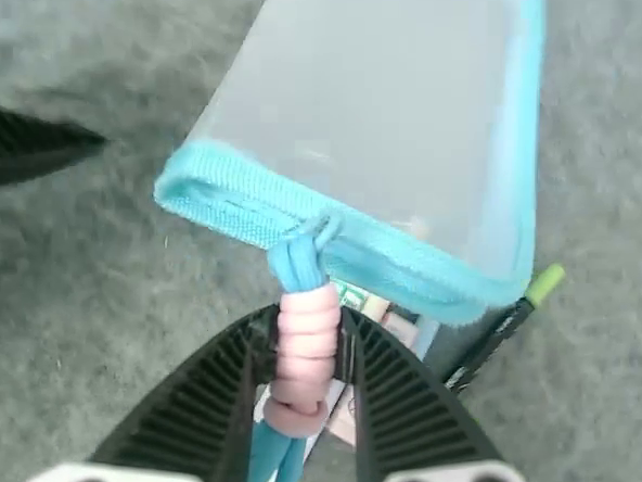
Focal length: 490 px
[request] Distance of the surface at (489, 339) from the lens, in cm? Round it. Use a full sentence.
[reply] From the viewpoint of this photo, the surface at (489, 339) is 24 cm away.
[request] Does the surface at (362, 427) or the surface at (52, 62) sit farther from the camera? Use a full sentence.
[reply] Out of the surface at (362, 427) and the surface at (52, 62), the one further from the camera is the surface at (52, 62).
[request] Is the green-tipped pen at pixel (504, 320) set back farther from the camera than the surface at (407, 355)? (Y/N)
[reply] Y
